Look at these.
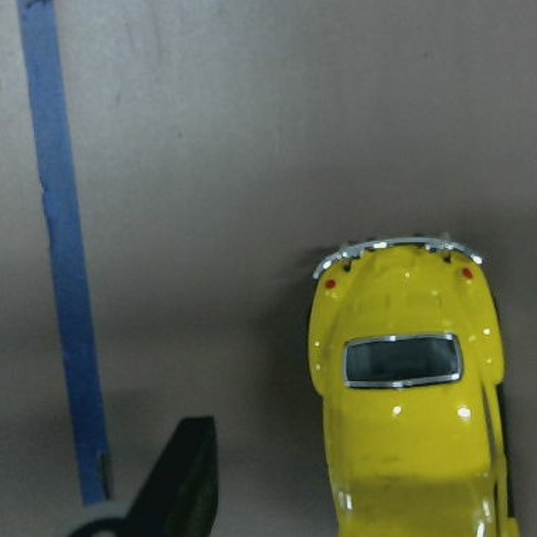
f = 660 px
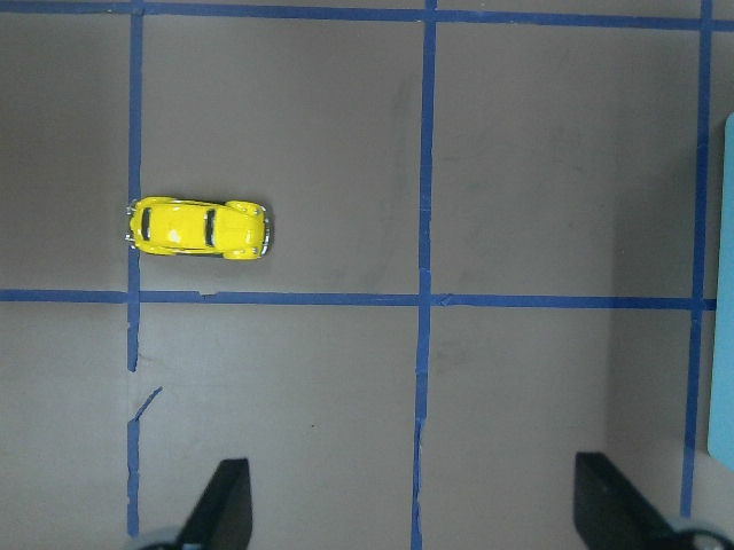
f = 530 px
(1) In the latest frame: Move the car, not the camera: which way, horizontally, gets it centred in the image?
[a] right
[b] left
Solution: [a] right
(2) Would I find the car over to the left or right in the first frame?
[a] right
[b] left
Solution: [a] right
